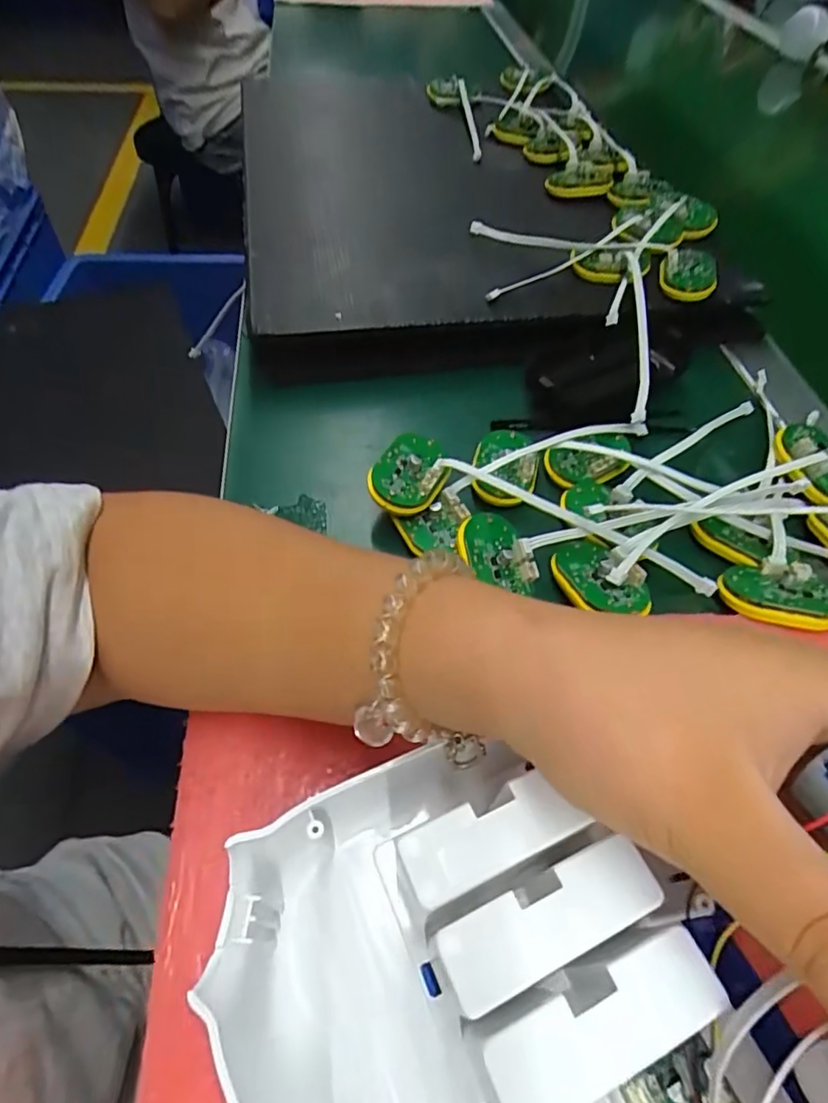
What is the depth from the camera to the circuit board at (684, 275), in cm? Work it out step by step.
Opposite edges: (658, 275), (718, 275)
True span across the line of sight ≈ 4.0 cm
Span in the image = 718 − 658 = 60 px
Focal length ≈ 580 px
Depth = focal length × true span ÷ span in the image = 580 × 4.0 ÷ 60 = 38.7 cm
